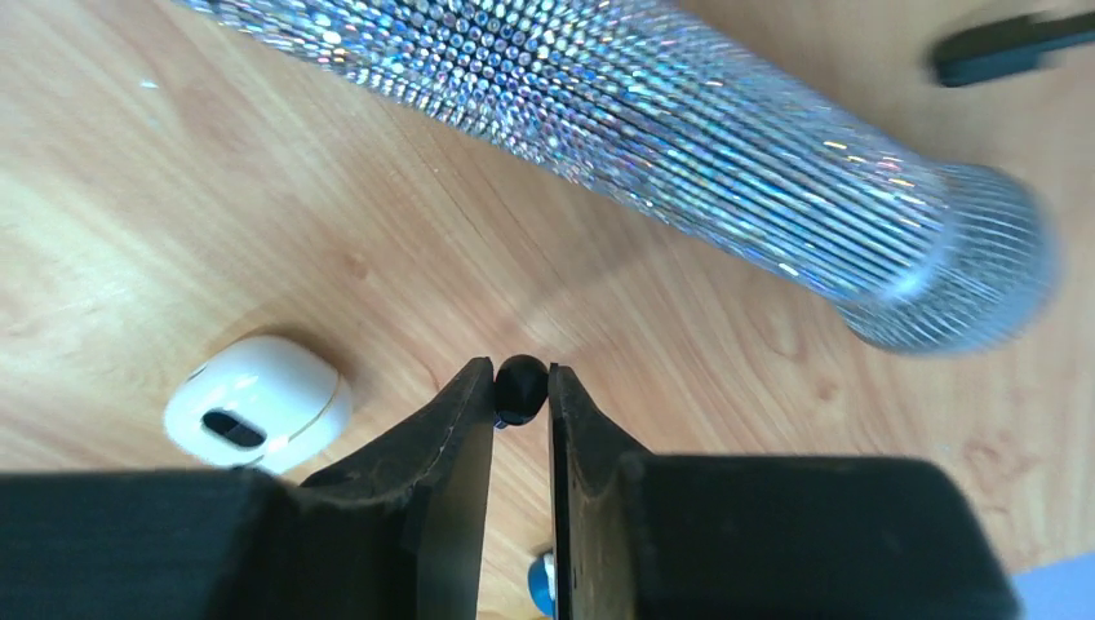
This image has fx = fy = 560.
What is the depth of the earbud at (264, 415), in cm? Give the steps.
Real size ≈ 4.2 cm
Edges: (209, 361), (306, 457)
Apparent size = √((306 − 209)² + (457 − 361)²) = 136 px
Depth = focal length × real size / apparent size = 560 × 4.2 / 136 = 17.3 cm
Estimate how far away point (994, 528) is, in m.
0.312
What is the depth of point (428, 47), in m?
0.089
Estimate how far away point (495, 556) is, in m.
0.275
